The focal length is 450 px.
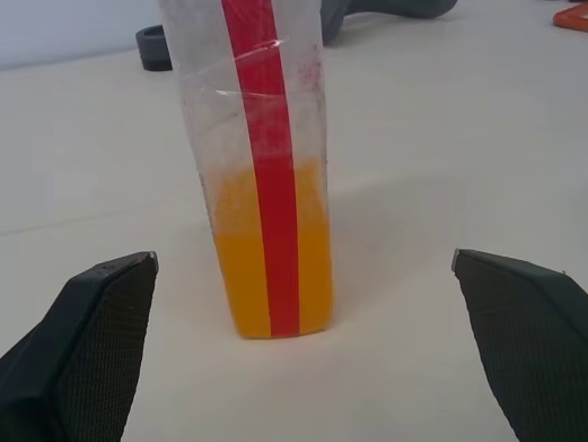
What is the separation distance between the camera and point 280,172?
5.87 inches

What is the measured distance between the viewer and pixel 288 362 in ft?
0.562

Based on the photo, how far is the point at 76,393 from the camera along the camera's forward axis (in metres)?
0.060

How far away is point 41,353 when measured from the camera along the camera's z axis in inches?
2.34

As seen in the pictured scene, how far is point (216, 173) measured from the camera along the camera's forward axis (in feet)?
0.491

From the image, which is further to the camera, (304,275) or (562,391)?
(304,275)

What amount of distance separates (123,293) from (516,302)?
70 mm

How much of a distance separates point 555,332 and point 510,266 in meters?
0.017

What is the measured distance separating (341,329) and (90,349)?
130 mm

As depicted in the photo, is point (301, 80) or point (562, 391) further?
point (301, 80)

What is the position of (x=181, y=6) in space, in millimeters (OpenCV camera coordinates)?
(-32, -62, 127)

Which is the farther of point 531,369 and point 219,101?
point 219,101

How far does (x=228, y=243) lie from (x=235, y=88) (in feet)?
0.182

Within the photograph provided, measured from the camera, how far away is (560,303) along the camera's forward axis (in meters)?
0.071

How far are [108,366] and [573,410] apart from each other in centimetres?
7.2

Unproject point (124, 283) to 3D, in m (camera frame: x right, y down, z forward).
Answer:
(-0.031, 0.011, 0.080)

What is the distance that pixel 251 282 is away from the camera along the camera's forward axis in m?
0.170

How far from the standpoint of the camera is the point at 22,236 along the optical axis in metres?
0.255

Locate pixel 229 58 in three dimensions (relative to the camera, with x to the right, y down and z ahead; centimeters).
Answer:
(-1.9, -4.9, 13.3)

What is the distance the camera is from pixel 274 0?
0.126 m

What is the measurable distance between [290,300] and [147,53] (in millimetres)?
394
